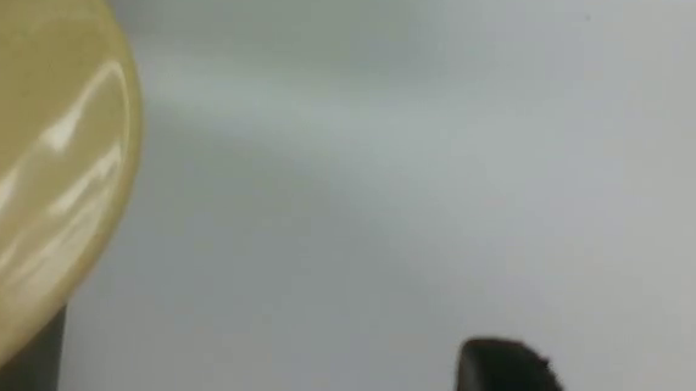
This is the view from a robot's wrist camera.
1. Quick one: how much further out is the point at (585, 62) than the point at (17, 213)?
0.219 metres
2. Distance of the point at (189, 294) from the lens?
0.318 metres
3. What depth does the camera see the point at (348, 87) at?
0.422 metres
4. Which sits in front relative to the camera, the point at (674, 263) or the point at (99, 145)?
the point at (99, 145)
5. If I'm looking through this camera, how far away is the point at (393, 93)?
0.426 metres
